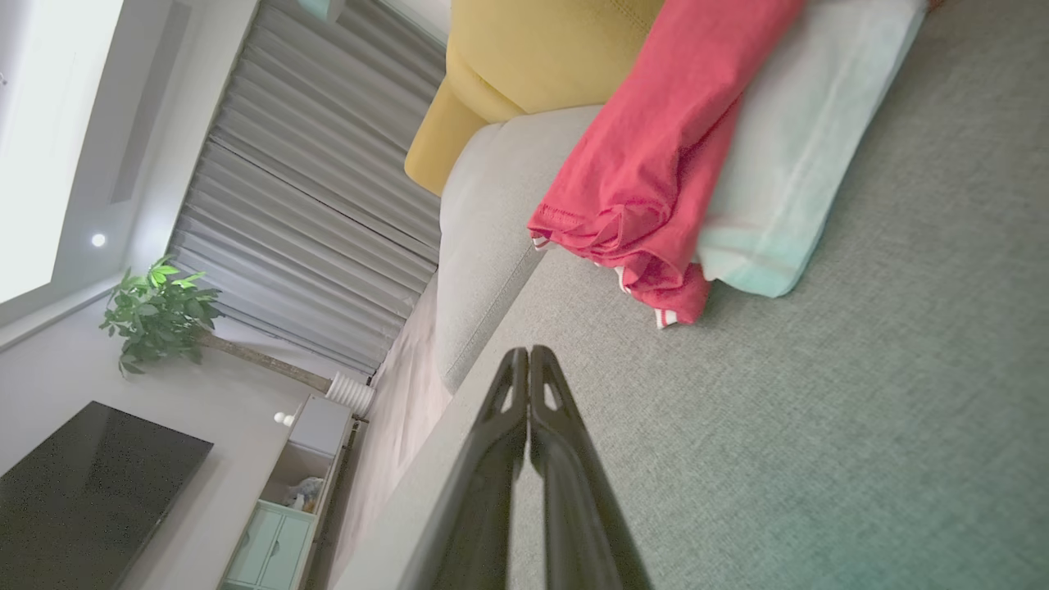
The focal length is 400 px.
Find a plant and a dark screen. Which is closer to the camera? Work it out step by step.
Plant: pixel (159, 315), depth ~ 273.5 cm
Dark screen: pixel (90, 483), depth ~ 192.9 cm
Depths: 192.9 < 273.5
Closer: dark screen
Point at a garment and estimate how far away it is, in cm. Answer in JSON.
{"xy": [656, 165], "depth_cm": 17.7}
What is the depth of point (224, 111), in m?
3.006
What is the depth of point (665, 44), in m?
0.197
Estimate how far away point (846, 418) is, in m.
0.123
